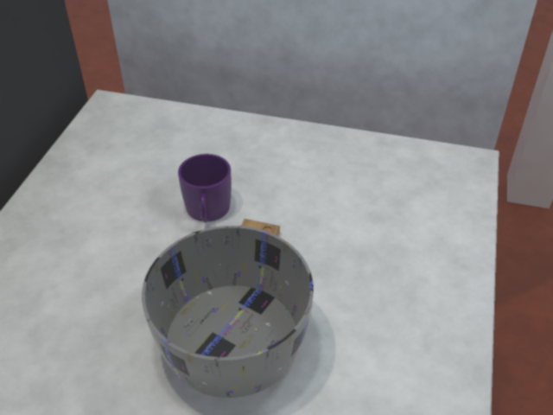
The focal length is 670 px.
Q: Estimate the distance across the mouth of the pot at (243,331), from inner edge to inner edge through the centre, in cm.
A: 23.1
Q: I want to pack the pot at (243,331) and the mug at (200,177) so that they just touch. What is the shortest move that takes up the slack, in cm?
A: 10.8
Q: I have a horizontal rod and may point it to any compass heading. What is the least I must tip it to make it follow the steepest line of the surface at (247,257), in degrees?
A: 82
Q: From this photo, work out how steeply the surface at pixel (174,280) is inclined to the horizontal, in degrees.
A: 81
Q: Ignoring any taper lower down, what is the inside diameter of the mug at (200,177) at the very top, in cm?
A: 8.3
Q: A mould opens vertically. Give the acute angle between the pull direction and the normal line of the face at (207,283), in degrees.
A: 77
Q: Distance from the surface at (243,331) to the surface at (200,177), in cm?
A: 33.1
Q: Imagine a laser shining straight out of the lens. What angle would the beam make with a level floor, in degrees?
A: 44
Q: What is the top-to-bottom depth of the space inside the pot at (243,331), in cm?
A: 11.8
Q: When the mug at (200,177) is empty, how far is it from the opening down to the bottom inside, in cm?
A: 8.4
